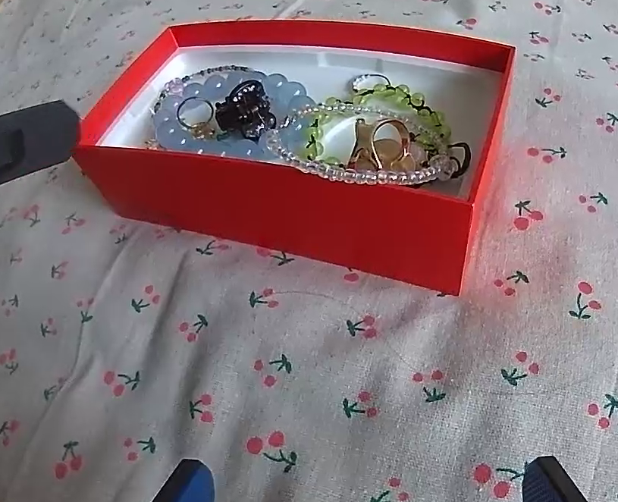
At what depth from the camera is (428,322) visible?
0.16 metres

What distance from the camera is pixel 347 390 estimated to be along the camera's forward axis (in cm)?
15.4

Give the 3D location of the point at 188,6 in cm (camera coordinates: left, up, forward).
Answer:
(10.9, 21.7, 36.2)

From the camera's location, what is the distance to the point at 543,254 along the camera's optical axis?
169 millimetres

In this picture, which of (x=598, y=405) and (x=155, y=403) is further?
(x=155, y=403)

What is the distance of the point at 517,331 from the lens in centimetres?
15.2

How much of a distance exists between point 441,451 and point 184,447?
3.65 inches

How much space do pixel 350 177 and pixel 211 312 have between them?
84mm

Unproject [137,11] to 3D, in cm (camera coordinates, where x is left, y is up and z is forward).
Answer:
(16.5, 23.1, 38.1)

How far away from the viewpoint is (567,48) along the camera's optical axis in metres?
0.24

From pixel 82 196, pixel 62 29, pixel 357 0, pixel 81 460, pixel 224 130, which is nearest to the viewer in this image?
pixel 81 460

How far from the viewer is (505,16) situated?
10.30 inches

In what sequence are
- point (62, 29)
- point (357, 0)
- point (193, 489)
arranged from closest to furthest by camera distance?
point (193, 489)
point (357, 0)
point (62, 29)

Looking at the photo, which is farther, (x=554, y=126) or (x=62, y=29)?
(x=62, y=29)

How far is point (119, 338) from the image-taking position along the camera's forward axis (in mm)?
190

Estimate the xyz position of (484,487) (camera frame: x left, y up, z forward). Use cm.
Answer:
(-5.4, -7.3, 12.4)

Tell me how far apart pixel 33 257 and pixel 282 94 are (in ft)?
0.51

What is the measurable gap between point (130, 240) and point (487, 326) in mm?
167

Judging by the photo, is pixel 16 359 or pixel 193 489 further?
pixel 16 359

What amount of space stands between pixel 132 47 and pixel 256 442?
1.048ft

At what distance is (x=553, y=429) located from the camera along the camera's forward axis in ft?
0.42

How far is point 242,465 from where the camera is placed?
14.9 cm

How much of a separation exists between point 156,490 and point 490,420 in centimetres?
12.3
